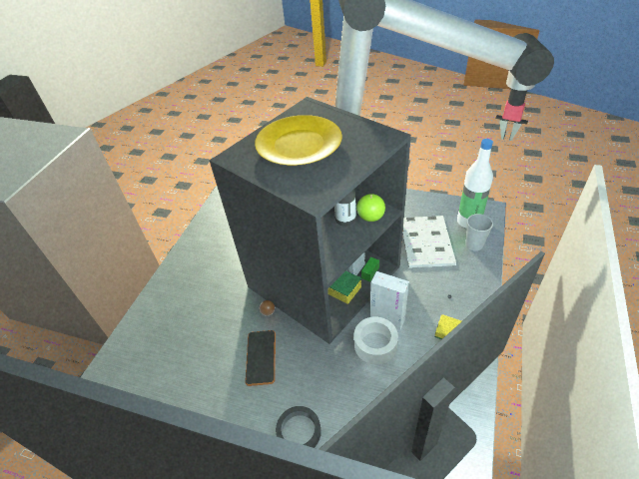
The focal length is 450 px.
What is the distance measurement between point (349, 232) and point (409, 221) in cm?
39.6

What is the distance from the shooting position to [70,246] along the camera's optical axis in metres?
1.66

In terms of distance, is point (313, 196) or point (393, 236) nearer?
point (313, 196)

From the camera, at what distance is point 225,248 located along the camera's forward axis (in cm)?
145.4

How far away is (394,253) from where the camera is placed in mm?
1304

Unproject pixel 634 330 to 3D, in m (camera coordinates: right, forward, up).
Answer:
(1.311, 1.885, -0.380)

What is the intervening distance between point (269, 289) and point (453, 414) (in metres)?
0.56

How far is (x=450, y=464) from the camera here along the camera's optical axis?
955 millimetres

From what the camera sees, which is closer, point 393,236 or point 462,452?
point 462,452

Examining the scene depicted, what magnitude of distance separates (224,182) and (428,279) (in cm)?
65.2

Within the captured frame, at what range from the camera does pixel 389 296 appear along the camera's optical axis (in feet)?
3.64

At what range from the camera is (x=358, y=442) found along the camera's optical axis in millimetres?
683

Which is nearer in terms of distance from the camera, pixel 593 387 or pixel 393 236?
pixel 593 387

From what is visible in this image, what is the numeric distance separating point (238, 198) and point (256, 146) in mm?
123

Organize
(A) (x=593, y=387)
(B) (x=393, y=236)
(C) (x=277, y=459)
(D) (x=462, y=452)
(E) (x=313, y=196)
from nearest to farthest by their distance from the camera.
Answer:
1. (C) (x=277, y=459)
2. (E) (x=313, y=196)
3. (D) (x=462, y=452)
4. (A) (x=593, y=387)
5. (B) (x=393, y=236)

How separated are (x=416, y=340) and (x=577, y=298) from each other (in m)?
0.49

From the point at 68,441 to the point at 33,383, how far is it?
1.012 feet

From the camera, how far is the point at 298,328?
4.023 ft

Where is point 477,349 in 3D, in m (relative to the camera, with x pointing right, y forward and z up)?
(0.304, 0.871, -0.212)

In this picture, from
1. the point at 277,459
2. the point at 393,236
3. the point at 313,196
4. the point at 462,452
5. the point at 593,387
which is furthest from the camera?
the point at 393,236

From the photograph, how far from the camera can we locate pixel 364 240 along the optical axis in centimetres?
110.8

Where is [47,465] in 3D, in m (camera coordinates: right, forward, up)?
(-1.010, 1.681, -0.840)

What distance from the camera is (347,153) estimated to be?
0.99m
